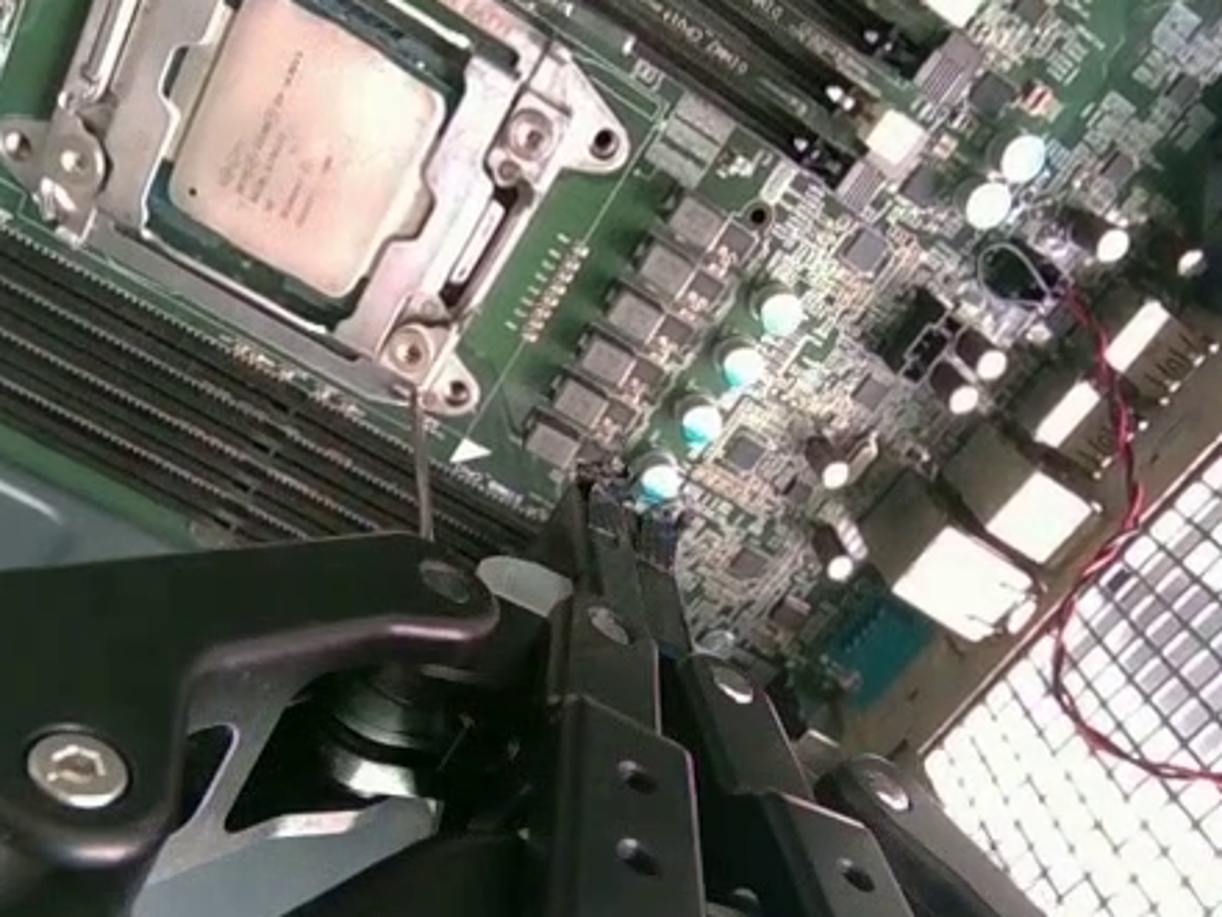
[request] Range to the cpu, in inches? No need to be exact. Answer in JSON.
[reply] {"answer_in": 8}
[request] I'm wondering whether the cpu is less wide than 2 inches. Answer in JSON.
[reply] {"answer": true}
